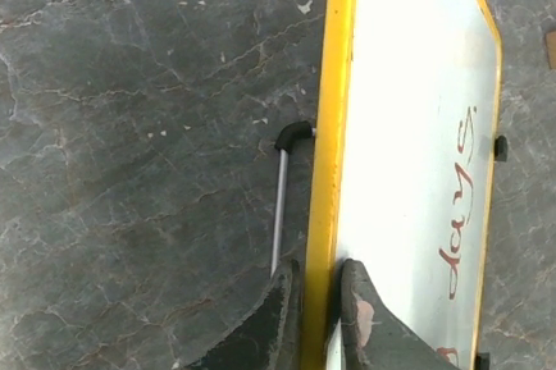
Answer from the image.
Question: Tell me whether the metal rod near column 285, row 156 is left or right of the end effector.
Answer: Left for the metal rod near column 285, row 156.

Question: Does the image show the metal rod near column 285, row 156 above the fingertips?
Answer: Yes.

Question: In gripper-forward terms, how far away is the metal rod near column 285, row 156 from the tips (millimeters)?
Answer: About 158 millimeters, forward only.

